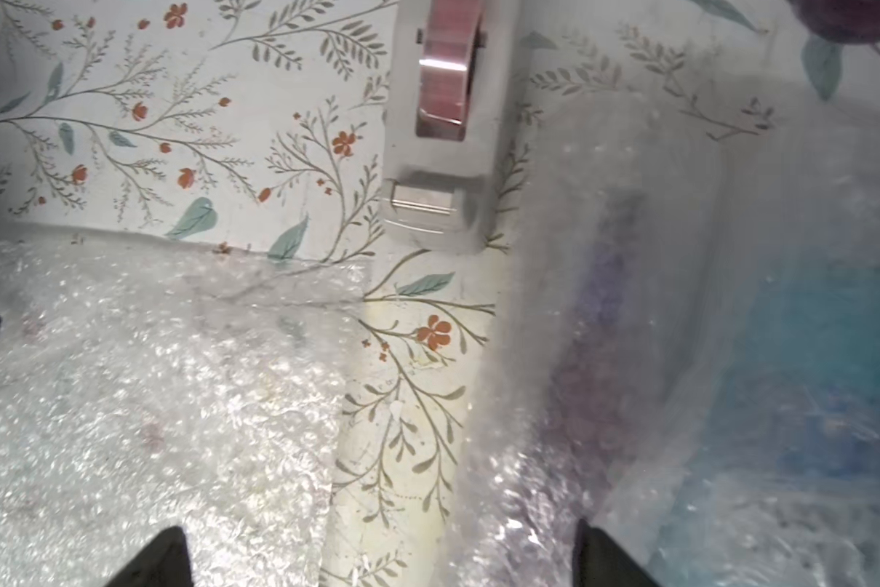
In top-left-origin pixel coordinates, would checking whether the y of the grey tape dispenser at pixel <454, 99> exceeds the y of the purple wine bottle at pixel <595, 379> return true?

no

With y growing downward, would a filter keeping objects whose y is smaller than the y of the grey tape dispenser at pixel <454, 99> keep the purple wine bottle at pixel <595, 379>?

no

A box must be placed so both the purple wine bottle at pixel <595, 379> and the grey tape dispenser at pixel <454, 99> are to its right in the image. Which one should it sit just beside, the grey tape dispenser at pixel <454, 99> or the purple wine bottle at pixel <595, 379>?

the grey tape dispenser

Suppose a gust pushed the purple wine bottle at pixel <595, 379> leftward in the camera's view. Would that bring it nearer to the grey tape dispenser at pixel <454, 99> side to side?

yes

